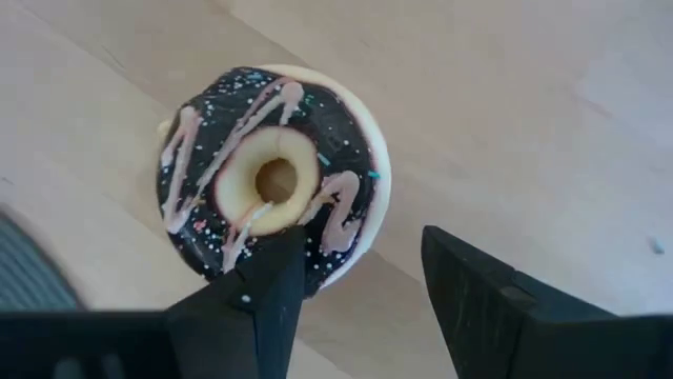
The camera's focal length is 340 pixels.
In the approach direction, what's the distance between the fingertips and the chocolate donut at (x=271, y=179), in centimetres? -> Close to 2.5 cm.
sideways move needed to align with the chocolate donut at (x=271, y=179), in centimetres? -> I'd say 3.4 cm to the left.
